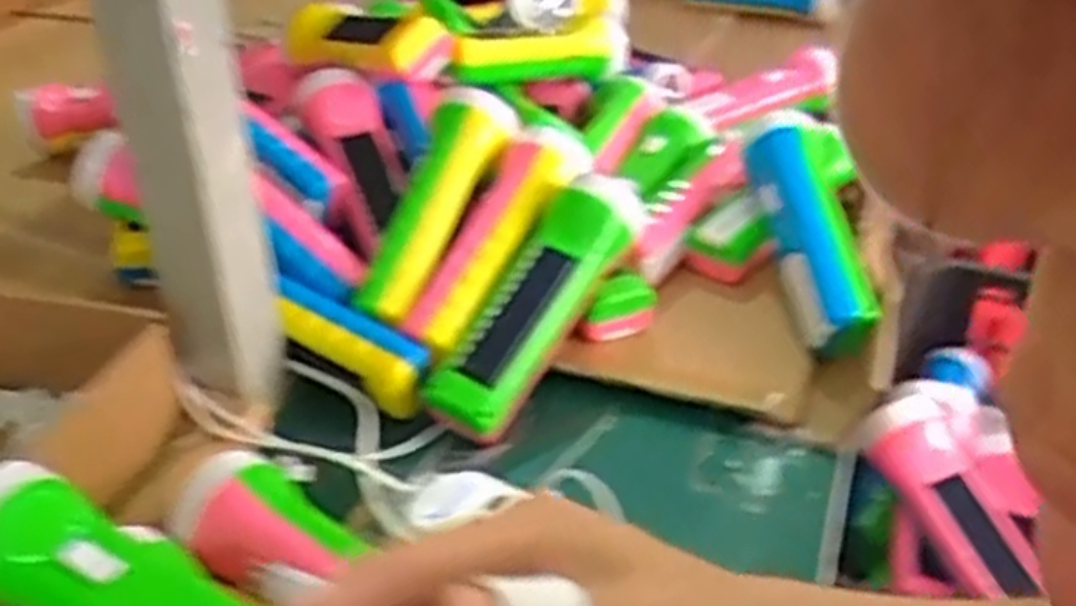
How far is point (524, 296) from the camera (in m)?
0.559
